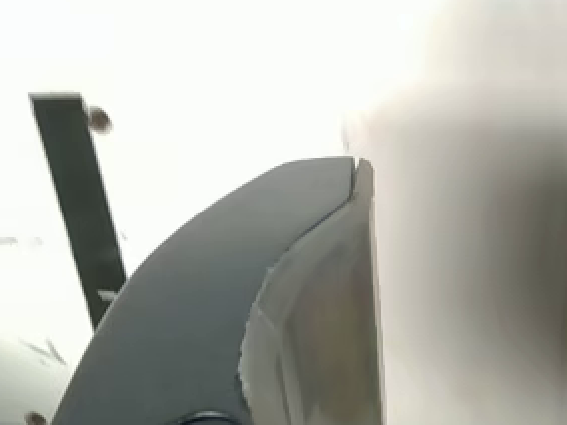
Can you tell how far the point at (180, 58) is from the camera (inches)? 10.5 in
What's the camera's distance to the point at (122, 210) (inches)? 11.6 in
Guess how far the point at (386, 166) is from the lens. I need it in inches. 10.4 in
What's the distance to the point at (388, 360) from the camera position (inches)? 11.7 in
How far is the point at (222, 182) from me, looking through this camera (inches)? 11.1 in
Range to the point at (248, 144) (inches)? 10.8 in
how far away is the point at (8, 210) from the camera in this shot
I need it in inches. 12.1 in
